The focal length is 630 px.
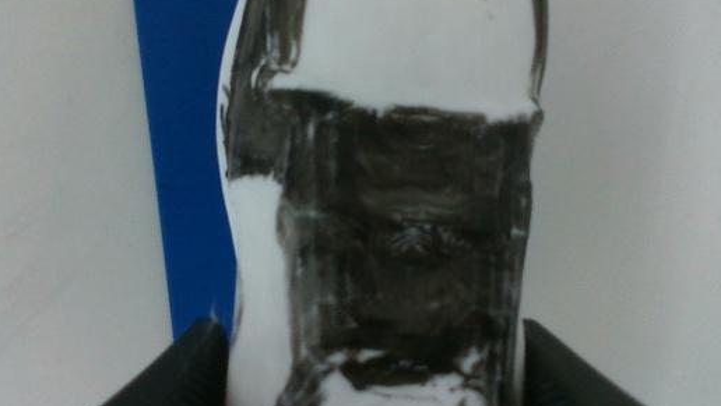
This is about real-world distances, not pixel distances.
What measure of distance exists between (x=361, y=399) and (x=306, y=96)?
0.042m

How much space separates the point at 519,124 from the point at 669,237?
0.085 metres

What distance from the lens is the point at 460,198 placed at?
8.9cm

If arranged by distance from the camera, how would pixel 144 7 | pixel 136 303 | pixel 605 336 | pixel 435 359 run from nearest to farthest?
1. pixel 435 359
2. pixel 144 7
3. pixel 136 303
4. pixel 605 336

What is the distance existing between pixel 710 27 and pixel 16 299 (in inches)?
7.87

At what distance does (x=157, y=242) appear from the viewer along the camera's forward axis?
0.552 feet

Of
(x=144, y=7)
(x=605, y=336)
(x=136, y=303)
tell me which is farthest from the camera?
(x=605, y=336)

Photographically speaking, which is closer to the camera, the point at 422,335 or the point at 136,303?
the point at 422,335

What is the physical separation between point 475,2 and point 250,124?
3.7cm

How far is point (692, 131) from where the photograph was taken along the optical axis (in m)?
0.181

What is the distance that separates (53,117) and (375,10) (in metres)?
0.103

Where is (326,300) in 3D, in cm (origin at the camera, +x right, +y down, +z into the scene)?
(-0.5, 1.3, 8.5)

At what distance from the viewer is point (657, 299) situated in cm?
19.6

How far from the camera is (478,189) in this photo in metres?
0.090

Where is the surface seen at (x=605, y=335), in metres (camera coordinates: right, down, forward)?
(0.074, 0.040, 0.197)

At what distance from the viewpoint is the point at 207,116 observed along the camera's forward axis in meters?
0.159

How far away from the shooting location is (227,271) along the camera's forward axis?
173 millimetres

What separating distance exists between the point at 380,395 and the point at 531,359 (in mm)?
31

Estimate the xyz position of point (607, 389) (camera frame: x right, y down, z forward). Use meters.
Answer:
(0.035, 0.027, 0.093)

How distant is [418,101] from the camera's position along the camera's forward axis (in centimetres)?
8.8

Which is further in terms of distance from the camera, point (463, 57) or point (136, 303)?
point (136, 303)

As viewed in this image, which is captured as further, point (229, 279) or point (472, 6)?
point (229, 279)

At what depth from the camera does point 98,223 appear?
0.164 metres
